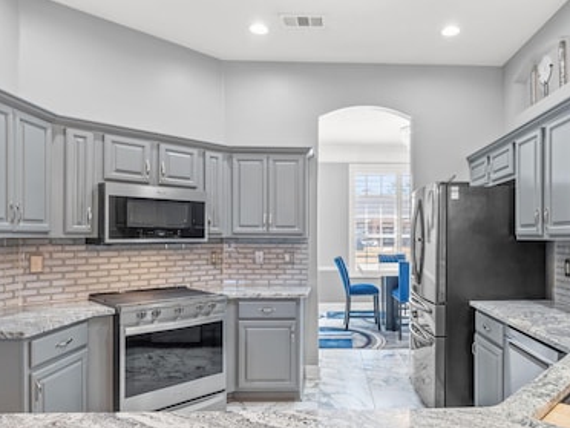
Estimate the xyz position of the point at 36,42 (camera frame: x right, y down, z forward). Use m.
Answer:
(-1.65, -1.15, 3.39)

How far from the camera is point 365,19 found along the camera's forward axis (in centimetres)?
333

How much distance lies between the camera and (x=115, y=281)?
144 inches

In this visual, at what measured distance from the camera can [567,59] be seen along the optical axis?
9.58ft

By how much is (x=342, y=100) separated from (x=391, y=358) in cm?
265

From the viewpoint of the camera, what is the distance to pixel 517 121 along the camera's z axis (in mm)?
3733

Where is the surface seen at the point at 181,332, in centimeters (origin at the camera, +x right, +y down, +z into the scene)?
(-70, 83, 328)

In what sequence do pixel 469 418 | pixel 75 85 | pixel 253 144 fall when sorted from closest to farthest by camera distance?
pixel 469 418 → pixel 75 85 → pixel 253 144

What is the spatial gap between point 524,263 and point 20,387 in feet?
10.1

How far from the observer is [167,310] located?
127 inches

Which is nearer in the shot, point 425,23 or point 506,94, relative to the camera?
point 425,23

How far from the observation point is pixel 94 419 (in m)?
1.10

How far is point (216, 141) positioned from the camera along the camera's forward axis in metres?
4.22

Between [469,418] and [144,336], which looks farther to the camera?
[144,336]

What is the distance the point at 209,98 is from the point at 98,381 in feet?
8.01

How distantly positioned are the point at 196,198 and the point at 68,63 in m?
1.28

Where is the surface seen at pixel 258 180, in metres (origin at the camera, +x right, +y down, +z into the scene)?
(-0.20, -0.28, 3.91)

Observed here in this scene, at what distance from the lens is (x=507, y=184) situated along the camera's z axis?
10.5 ft

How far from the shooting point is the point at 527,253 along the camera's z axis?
118 inches

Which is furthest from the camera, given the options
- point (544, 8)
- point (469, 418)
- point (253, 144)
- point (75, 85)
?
point (253, 144)

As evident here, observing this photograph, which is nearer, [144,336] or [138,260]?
[144,336]

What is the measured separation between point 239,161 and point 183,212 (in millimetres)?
663

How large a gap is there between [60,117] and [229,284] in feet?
5.98
